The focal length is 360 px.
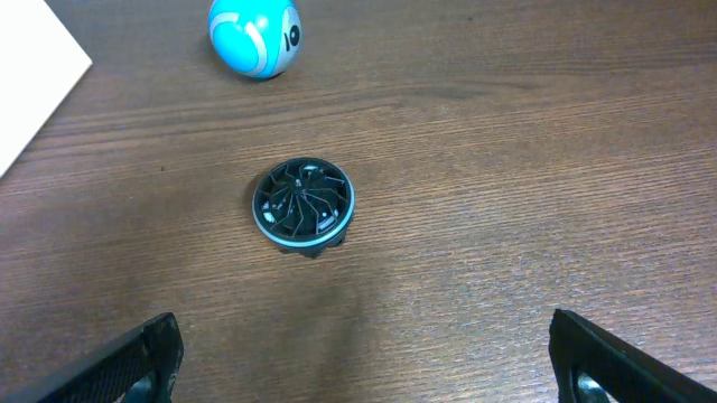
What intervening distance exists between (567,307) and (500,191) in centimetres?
7.0

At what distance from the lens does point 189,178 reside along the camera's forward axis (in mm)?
222

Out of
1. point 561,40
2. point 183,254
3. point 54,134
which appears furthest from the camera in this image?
point 561,40

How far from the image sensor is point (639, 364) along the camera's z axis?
0.212 ft

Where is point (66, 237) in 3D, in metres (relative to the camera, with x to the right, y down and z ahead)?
(-0.163, 0.021, 0.204)

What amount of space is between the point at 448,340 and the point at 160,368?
128mm

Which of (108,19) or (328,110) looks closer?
(328,110)

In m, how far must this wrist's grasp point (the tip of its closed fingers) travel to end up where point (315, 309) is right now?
0.091

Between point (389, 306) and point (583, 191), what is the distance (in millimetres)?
134

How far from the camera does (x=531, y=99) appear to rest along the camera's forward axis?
25.0 centimetres

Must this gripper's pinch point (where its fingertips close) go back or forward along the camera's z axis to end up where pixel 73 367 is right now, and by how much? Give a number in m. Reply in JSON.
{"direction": "back", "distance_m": 0.027}

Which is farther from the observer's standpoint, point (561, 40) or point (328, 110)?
point (561, 40)

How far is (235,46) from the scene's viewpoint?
0.227 meters

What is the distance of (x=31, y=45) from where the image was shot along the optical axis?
231 millimetres

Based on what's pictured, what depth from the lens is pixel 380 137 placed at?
0.236m

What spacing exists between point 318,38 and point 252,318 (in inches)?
8.50

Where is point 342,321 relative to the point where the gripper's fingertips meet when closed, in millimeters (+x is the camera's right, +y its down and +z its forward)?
(-6, 25, 84)

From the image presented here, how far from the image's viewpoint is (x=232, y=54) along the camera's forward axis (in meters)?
0.231

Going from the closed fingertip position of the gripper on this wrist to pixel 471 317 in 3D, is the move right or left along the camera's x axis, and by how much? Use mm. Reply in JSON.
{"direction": "right", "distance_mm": 57}

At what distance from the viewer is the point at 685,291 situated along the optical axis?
18.2 cm

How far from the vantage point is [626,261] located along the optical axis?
0.191 metres

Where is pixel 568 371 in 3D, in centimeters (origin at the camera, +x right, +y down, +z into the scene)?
(5.0, 4.0, 8.4)

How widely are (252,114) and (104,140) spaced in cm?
9.8

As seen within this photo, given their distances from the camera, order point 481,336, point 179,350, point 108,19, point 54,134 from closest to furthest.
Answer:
point 179,350 < point 481,336 < point 54,134 < point 108,19

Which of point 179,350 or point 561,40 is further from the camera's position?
point 561,40

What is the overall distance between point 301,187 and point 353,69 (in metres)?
0.121

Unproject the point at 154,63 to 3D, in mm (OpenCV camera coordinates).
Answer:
(-154, -105, 276)
